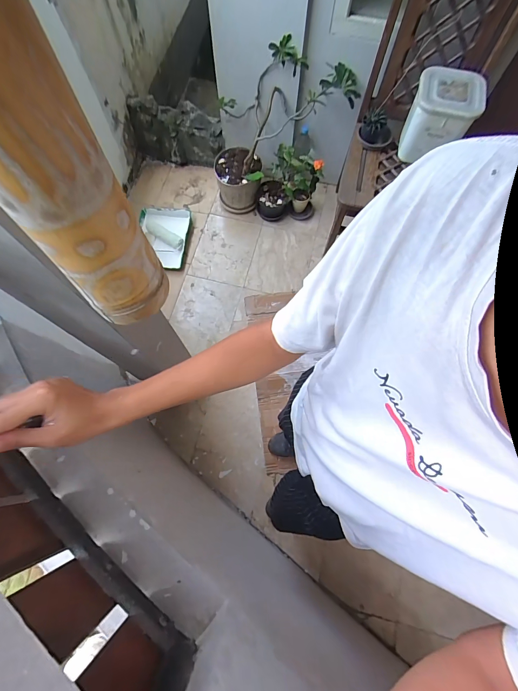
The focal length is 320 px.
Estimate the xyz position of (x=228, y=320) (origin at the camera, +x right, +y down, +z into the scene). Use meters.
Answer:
(-0.150, -0.123, 1.593)

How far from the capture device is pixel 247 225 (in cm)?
177.5

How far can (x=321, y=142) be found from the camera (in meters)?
1.563

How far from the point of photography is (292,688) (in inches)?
17.85

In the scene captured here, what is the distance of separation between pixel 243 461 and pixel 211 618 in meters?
0.825

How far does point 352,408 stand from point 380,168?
1244 mm

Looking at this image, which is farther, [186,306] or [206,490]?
[186,306]

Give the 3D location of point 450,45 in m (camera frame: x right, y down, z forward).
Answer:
(0.632, -0.991, 1.049)

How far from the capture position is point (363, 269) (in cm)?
26.4

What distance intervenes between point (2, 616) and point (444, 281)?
412mm

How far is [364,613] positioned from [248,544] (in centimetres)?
52.2

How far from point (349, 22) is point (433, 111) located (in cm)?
48.0

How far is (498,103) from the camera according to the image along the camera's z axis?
3.495ft

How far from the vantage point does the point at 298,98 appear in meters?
1.368

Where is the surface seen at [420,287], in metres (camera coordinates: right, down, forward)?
(0.115, -0.041, 0.227)

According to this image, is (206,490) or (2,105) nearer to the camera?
(2,105)

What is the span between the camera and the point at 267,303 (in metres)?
1.558

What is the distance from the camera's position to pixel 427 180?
0.691 feet

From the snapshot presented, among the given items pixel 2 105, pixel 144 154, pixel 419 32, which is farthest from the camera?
pixel 144 154

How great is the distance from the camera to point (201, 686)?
37.7 centimetres

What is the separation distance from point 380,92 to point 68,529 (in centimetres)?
162.9

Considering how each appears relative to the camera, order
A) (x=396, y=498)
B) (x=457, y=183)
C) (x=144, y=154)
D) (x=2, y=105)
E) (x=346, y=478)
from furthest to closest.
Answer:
(x=144, y=154), (x=346, y=478), (x=396, y=498), (x=457, y=183), (x=2, y=105)
